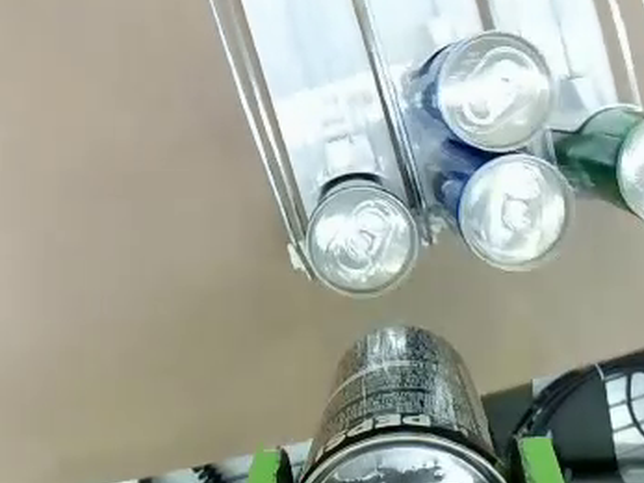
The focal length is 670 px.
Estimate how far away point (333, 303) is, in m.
0.451
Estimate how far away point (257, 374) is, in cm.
46.7
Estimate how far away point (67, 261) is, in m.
0.441
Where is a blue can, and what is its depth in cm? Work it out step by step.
Pixel: (487, 86)
Edge pixels: (446, 46), (534, 134)
Size in pixels = √((534 - 446)² + (134 - 46)²) = 124 px
Actual size ≈ 5.3 cm
Distance from the camera = focal length × actual size / size in pixels = 670 × 5.3 / 124 = 28.6 cm
